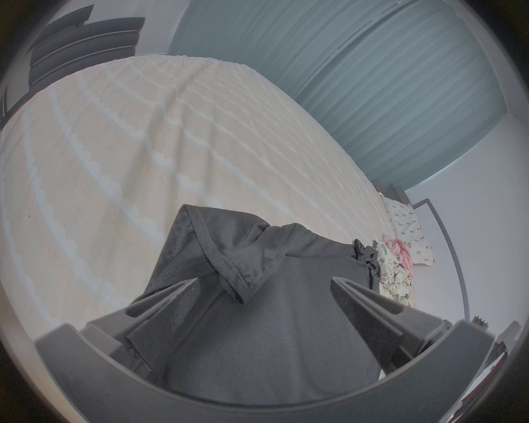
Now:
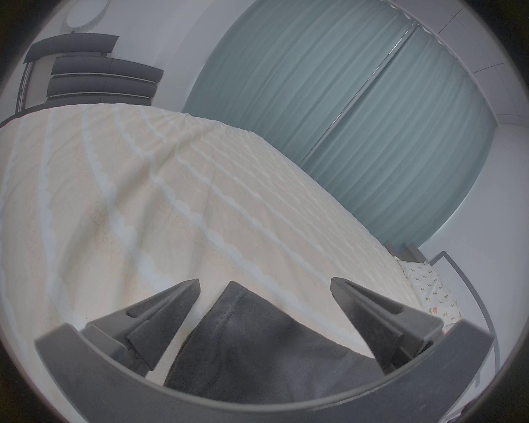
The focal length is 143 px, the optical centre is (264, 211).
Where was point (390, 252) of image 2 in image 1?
[376, 188]
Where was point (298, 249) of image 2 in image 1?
[275, 143]
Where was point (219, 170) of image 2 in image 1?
[218, 95]
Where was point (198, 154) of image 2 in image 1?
[202, 85]
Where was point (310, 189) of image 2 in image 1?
[298, 115]
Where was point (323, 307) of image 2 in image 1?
[288, 174]
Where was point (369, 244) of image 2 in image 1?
[350, 169]
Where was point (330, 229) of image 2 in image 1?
[308, 143]
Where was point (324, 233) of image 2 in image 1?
[300, 143]
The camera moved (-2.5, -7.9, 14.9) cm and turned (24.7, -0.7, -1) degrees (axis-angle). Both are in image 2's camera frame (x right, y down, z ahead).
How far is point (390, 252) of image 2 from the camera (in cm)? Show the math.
Same point in image 1: (376, 188)
Lens distortion: too large to triangulate
Depth by eye ~ 116.2 cm
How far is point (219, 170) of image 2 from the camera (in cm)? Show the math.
Same point in image 1: (218, 95)
Lens distortion: too large to triangulate
Depth by eye ~ 27.7 cm
